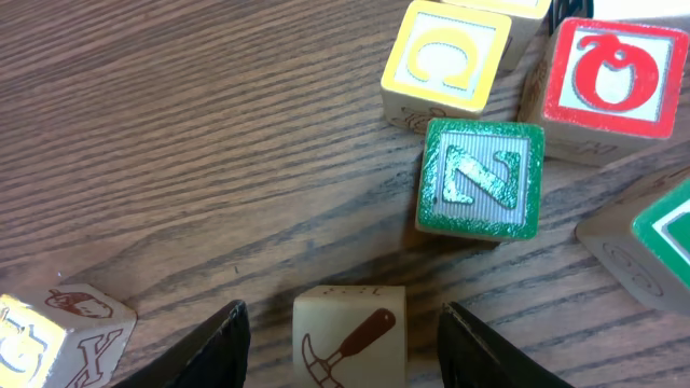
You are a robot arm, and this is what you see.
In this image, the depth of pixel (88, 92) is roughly 161 mm.
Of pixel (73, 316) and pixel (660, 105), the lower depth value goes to pixel (660, 105).
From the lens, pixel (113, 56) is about 161 mm away.
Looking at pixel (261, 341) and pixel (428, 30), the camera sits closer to pixel (428, 30).
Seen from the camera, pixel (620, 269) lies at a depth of 100 mm.
